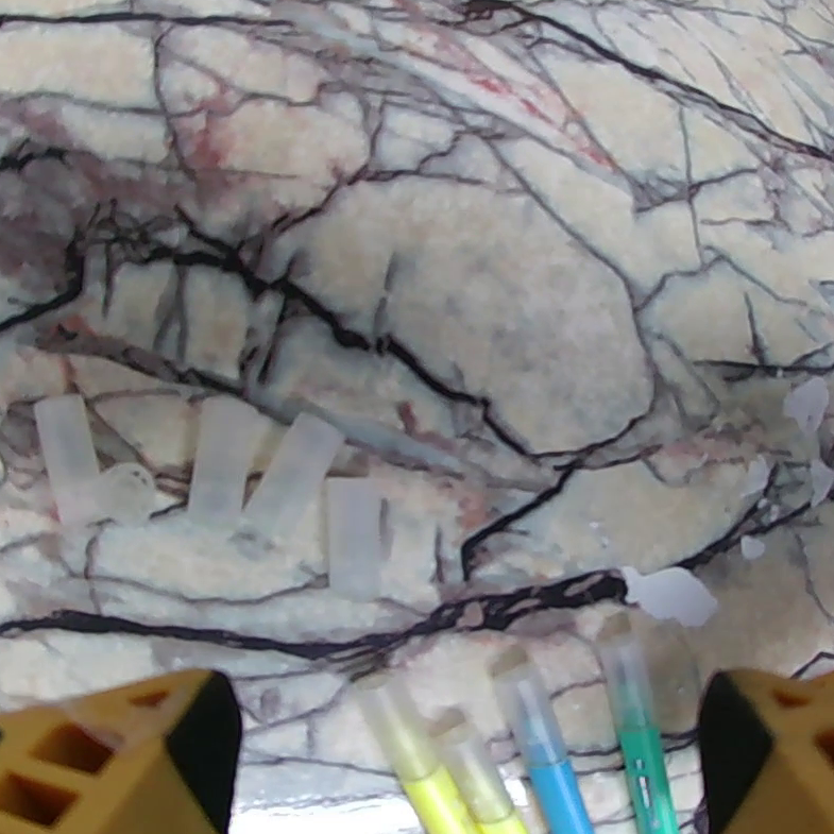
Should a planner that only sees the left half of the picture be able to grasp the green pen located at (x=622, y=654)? No
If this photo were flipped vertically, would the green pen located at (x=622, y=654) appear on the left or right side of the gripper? Right
